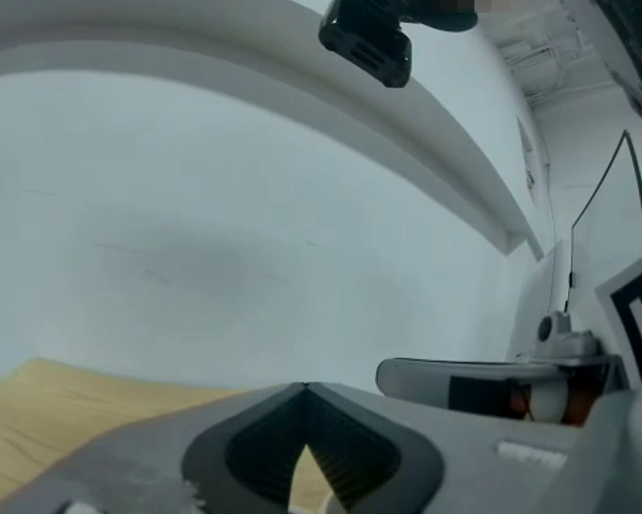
[request] Can you measure point (381, 350) to point (456, 317), in millimeters? Roughly is fine.
[reply] I'd say 442 millimetres.
[request] Can you tell me which is farther away, point (381, 350) or point (456, 317)?
[reply] Point (456, 317) is more distant.
[request] Report the point-to-point distance between point (210, 215) and point (395, 172). I need it in millimeters. Roughly is fine.
[reply] It comes to 501 millimetres.
[request] Quick check: how far is point (149, 222) from point (124, 182), in millimeters? Roughly is fine.
[reply] Roughly 90 millimetres in a straight line.
[request] Quick one: depth of point (210, 215), in millimeters? Roughly is fine.
[reply] I'd say 360 millimetres.
